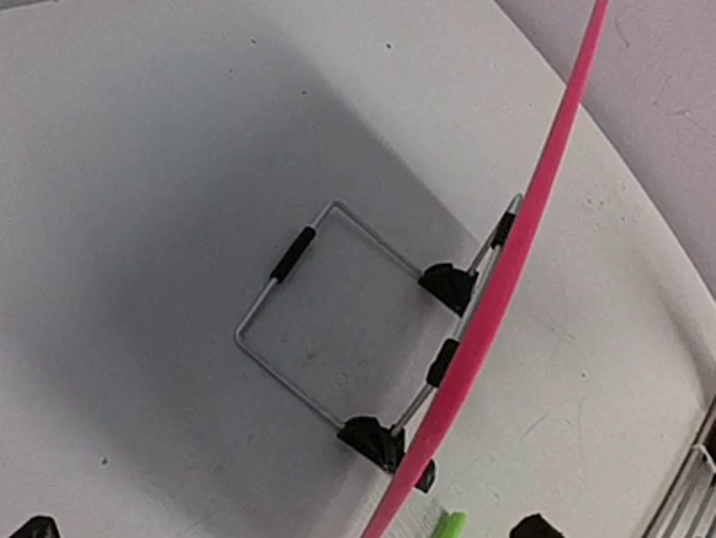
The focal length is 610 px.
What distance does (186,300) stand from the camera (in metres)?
0.397

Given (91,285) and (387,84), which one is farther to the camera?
(387,84)

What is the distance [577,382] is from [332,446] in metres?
0.271

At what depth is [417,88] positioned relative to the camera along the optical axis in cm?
63.5

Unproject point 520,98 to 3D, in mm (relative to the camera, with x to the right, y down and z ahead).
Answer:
(210, -213, 735)

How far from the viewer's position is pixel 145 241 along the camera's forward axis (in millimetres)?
401

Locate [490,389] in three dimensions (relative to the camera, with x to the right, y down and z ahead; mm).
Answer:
(111, 99, 491)

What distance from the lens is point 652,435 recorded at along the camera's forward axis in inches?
22.55

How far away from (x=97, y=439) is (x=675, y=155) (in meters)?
0.792

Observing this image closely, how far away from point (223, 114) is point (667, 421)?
55.1 centimetres

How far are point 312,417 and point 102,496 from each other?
150 millimetres

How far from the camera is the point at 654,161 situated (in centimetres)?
79.2

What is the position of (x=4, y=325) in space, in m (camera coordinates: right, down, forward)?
(-0.215, 0.037, 0.326)

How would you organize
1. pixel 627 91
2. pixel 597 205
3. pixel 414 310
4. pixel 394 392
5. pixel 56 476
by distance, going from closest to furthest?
pixel 56 476 < pixel 394 392 < pixel 414 310 < pixel 597 205 < pixel 627 91

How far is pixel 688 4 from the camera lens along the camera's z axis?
2.219ft

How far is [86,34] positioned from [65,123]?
105 millimetres

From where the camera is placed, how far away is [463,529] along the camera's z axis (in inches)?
16.53

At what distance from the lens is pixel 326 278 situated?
0.462 metres

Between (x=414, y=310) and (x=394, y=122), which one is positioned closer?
(x=414, y=310)

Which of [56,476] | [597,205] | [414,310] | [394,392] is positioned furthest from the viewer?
[597,205]

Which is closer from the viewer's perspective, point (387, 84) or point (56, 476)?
point (56, 476)

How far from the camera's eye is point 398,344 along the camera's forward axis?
0.467 metres

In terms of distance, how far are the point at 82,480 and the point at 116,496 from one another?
2.2 cm
